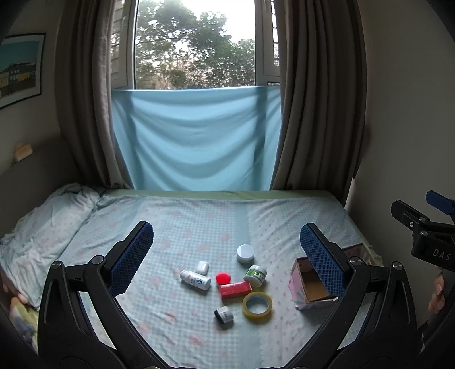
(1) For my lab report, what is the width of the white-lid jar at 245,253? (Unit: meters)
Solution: 0.067
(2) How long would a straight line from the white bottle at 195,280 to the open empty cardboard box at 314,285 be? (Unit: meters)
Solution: 0.430
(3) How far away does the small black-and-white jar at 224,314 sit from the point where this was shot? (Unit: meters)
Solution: 0.398
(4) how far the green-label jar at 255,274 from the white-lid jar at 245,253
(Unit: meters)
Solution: 0.119
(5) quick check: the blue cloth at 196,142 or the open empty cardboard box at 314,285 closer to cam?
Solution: open empty cardboard box
